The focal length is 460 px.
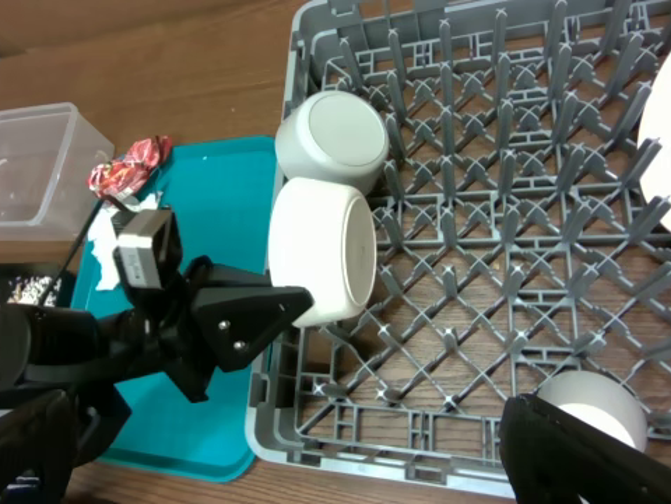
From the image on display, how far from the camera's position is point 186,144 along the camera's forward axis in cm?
62.8

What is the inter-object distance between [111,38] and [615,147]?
77.6 cm

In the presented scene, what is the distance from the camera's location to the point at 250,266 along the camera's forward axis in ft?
1.778

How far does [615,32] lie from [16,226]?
2.374ft

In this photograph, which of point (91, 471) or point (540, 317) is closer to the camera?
point (540, 317)

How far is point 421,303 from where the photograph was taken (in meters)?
0.465

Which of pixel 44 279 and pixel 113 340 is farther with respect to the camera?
pixel 44 279

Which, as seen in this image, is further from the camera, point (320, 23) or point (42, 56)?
point (42, 56)

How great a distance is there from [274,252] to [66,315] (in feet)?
0.517

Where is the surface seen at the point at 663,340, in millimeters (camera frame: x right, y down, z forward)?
(260, 71, 391)

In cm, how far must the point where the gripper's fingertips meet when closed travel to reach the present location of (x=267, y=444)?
31.3

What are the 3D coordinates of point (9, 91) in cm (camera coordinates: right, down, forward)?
(-62.5, -30.8, 80.1)

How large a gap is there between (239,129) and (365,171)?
0.848 ft

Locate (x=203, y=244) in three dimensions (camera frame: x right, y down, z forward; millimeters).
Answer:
(-171, -10, 570)

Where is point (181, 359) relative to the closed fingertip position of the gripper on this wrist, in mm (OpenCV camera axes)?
(-97, 40, 211)

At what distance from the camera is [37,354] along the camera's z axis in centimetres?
27.9

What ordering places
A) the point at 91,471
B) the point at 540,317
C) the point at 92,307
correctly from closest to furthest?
the point at 540,317, the point at 91,471, the point at 92,307

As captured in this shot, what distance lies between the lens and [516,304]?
17.42 inches

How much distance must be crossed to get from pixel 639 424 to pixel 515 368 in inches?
4.21

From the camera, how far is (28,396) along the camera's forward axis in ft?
0.936

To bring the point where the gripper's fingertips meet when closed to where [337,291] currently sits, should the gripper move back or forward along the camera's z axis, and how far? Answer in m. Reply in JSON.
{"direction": "forward", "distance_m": 0.221}

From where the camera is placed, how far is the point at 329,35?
54.3 centimetres

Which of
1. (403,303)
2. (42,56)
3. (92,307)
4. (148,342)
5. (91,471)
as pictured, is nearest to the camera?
(148,342)

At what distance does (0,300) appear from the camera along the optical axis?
631 mm

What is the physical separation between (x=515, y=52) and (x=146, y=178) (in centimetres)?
47.9

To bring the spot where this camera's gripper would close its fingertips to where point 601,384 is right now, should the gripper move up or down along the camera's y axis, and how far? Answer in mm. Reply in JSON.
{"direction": "down", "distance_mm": 64}

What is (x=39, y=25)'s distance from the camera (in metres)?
0.765
